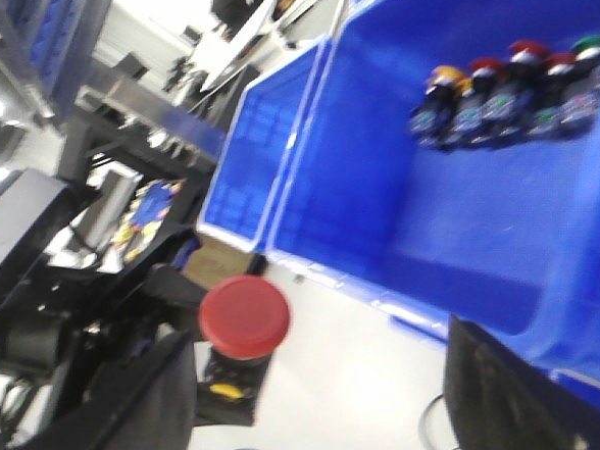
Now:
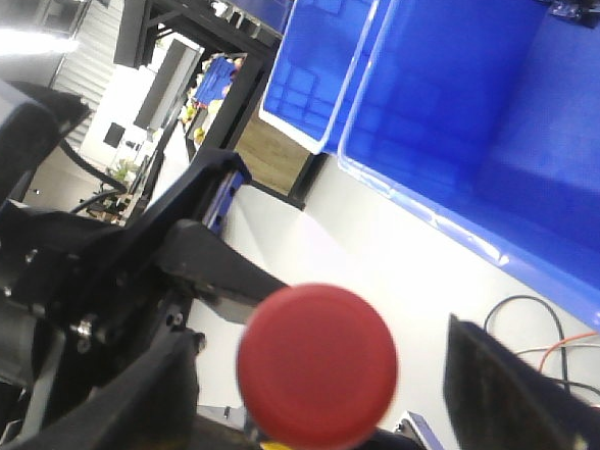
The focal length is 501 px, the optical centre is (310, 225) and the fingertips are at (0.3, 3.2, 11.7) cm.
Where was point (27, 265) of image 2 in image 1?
[53, 292]
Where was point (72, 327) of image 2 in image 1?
[85, 329]
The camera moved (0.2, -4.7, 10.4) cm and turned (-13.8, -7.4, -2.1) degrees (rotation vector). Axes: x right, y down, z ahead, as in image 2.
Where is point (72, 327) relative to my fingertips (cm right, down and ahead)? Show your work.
Same point in image 1: (85, 329)
Lens distortion: small
With the camera's turn undone = (85, 329) rotated by (13.8, 7.4, 2.1) degrees = (161, 198)
Parallax in y = 198 - 327 = -129 px
Pixels from centre = 198 - 225 = -27 px
Depth = (focal length × move down - pixels from centre × move ahead) / parallax = (501 × (-4.7) - (-27) × 10.4) / (-129) = (-2354.7 - (-280.8)) / (-129) = -2073.9 / (-129) = 16.1 cm
Right of the camera = (x - centre x) × depth / focal length = (72 - 310) × 16.1 / 501 = -7.6 cm
Down from the camera = (y - centre y) × depth / focal length = (327 - 225) × 16.1 / 501 = 3.3 cm
Offset = (right, down, depth) - fingertips = (-7.6, 3.3, 16.1) - (0.3, 3.2, 11.7) = (-7.9, 0.1, 4.4) cm
Between the fingers? no
